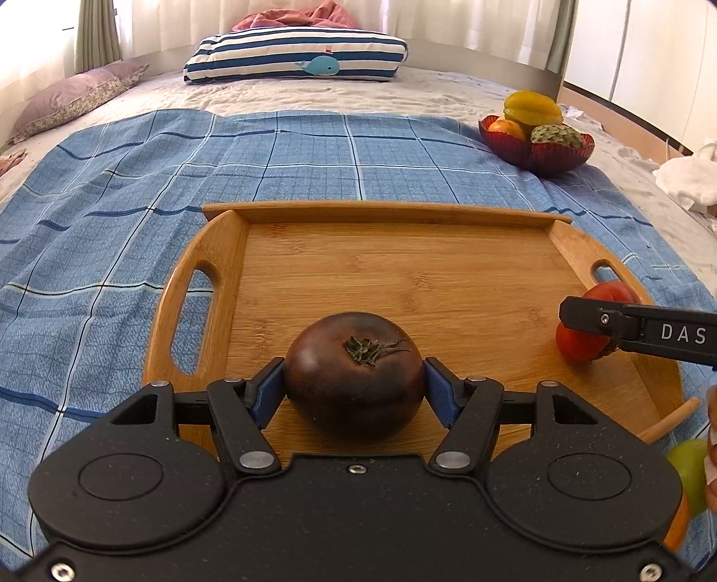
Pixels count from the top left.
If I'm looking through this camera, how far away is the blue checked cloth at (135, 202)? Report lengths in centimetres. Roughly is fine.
29

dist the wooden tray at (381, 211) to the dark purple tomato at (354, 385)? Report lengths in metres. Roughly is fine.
0.19

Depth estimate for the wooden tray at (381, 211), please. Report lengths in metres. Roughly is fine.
0.28

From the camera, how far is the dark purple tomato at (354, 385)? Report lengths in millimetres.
119

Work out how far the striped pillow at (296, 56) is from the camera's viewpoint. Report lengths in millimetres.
819

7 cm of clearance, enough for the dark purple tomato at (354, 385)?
yep

